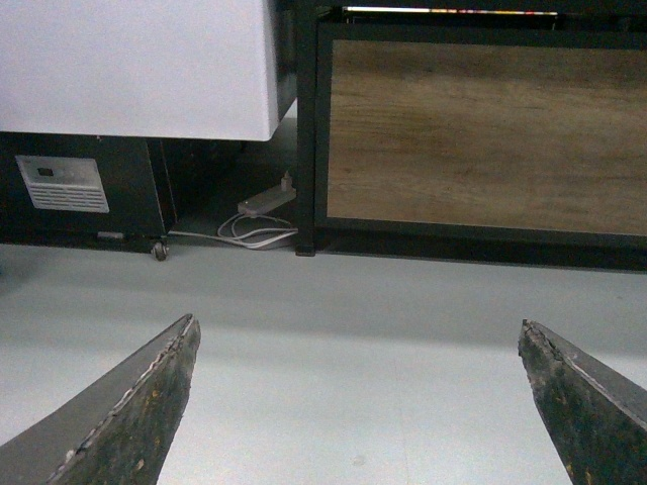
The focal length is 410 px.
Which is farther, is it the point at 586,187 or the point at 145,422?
the point at 586,187

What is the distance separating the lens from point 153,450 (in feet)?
0.261

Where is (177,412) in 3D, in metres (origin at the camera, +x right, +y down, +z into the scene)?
(-0.032, 0.037, 0.089)

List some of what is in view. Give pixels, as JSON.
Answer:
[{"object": "power strip", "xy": [265, 200]}]

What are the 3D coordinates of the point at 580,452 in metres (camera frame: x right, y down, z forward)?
(0.051, 0.041, 0.079)

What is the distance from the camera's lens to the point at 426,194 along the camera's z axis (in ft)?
3.213

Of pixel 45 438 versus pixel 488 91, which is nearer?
pixel 45 438

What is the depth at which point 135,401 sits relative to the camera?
0.235 feet

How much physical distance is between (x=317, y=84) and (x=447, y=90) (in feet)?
0.905

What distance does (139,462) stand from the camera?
0.245 ft

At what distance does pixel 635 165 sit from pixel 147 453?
3.673ft

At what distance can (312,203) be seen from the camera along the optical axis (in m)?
1.027

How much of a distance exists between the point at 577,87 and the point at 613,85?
6.7cm

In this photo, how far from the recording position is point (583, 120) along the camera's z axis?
2.804ft

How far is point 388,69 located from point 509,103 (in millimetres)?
267

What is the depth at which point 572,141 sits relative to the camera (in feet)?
2.885

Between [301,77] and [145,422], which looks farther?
[301,77]

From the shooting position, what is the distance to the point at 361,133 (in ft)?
3.010
